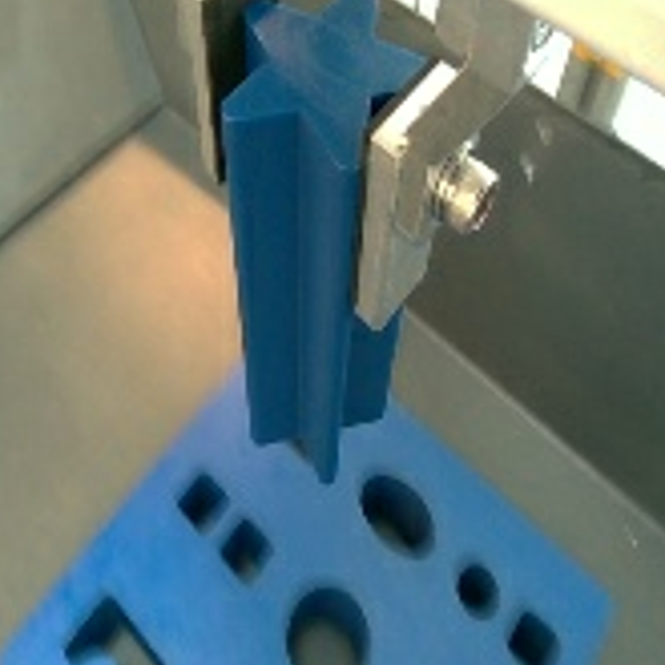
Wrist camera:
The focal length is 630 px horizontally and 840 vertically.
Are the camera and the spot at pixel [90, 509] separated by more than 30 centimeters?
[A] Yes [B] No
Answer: A
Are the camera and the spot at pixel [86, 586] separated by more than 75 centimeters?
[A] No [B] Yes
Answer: A
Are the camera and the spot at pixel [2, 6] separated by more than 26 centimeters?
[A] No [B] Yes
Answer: B
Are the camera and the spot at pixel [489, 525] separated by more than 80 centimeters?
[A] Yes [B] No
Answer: B
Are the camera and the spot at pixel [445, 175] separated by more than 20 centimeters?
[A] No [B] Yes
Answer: A
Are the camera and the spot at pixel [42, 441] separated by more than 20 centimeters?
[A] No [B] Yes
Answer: B
